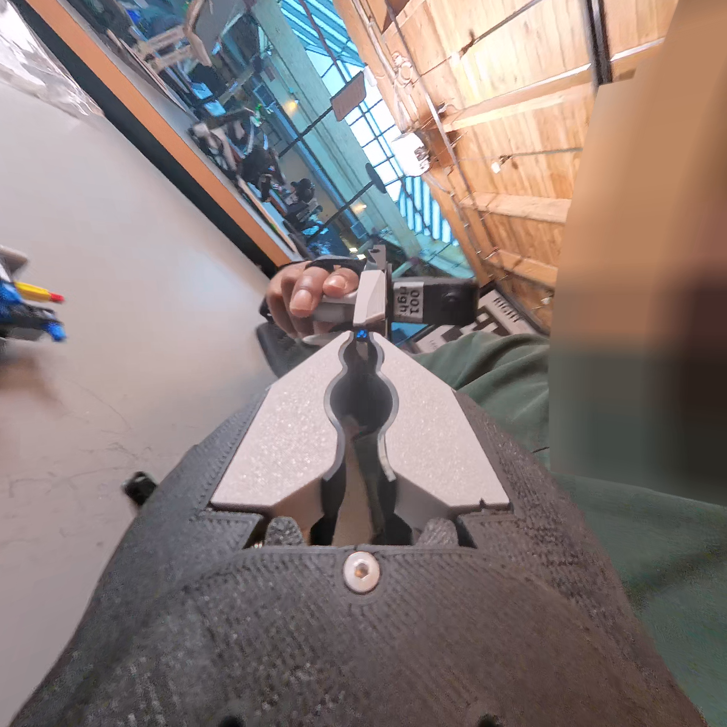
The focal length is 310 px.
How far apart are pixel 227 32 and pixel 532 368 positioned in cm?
662.7

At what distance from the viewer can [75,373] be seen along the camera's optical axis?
15.7 centimetres

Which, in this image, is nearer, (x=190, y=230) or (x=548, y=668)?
(x=548, y=668)

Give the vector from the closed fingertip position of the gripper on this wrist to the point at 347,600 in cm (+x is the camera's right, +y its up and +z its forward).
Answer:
(-0.2, -5.1, -10.6)

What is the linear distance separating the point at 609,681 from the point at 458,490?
0.107 ft

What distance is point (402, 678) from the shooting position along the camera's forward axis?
40 millimetres

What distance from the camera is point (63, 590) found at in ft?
0.337

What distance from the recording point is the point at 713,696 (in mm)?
163

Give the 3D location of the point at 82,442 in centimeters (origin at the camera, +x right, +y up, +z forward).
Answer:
(-12.7, -3.6, 13.8)

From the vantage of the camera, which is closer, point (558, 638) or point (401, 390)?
point (558, 638)

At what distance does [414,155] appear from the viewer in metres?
4.500

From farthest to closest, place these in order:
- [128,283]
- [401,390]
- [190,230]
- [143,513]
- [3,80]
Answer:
1. [190,230]
2. [3,80]
3. [128,283]
4. [401,390]
5. [143,513]

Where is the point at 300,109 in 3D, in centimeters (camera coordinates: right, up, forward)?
(-98.6, 393.9, 474.0)

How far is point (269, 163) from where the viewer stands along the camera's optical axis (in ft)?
2.660

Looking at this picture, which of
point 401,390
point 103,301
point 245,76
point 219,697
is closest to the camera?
point 219,697

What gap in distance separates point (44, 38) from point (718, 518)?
931 millimetres

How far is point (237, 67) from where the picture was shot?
4498mm

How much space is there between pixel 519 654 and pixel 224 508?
0.183 ft

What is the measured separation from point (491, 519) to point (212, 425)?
20.4 cm

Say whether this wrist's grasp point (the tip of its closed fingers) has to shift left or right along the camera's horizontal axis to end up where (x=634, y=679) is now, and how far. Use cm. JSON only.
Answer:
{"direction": "right", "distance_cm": 3.7}

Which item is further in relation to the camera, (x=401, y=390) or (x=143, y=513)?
(x=401, y=390)

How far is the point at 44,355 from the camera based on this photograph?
15.0cm

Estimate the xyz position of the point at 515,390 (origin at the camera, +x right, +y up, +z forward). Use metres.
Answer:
(0.188, -0.033, 0.379)

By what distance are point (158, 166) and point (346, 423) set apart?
1.842ft

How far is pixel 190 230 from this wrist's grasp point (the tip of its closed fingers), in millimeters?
432

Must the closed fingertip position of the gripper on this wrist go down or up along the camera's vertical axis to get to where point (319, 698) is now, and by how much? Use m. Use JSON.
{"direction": "down", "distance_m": 0.056}

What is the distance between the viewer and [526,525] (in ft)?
0.200
